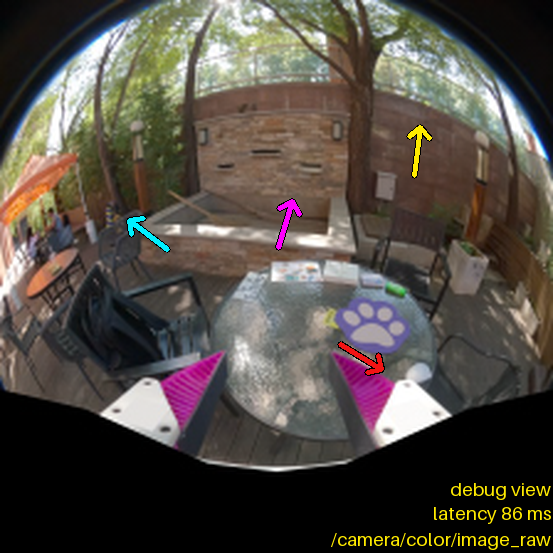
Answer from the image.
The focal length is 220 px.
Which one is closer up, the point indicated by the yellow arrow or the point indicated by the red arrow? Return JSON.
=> {"answer": "point indicated by the red arrow"}
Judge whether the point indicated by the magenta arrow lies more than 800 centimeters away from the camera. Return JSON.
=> {"answer": false}
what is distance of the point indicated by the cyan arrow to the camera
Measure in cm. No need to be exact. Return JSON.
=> {"answer_cm": 179}
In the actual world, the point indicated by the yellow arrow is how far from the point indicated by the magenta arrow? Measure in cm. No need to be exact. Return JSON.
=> {"answer_cm": 274}
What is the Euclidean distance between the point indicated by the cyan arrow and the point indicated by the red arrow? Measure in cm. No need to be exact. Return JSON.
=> {"answer_cm": 237}
